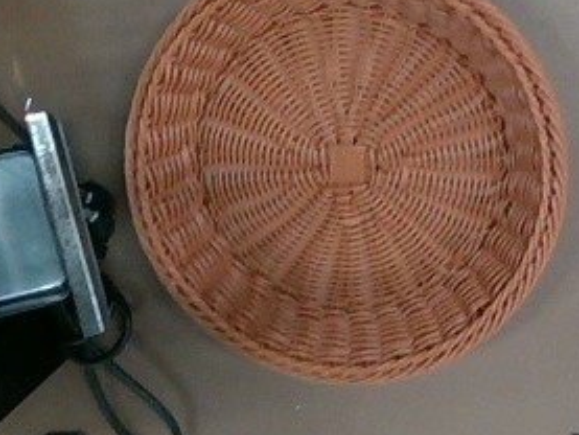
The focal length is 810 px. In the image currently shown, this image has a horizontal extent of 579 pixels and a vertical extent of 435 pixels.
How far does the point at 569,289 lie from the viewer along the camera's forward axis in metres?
0.576

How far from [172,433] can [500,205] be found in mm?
317

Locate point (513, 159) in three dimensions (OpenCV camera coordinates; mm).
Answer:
(152, -39, 535)

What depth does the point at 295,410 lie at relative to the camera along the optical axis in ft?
2.112

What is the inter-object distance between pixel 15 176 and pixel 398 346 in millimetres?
288

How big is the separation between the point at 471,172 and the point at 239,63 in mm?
177

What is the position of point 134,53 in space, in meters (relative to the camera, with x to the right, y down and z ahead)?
(-0.108, -0.118, 0.593)

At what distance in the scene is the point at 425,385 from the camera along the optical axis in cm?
61.8

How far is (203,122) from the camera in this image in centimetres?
58.1

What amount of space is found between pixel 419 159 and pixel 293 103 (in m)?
0.095

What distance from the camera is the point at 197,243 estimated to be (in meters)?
0.589

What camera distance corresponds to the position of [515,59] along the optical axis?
486mm

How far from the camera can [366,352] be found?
0.573 m

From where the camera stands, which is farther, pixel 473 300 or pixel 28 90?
pixel 28 90

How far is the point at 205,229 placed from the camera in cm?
59.6

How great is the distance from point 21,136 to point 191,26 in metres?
0.177

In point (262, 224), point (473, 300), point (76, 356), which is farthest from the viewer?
point (76, 356)

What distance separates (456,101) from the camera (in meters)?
0.541

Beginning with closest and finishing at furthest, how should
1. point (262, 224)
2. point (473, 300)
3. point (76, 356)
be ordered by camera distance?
point (473, 300) < point (262, 224) < point (76, 356)

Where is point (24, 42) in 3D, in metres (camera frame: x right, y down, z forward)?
(-0.189, -0.126, 0.608)

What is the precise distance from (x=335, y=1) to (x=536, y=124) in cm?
15.6

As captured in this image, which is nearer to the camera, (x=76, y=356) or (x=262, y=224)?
(x=262, y=224)
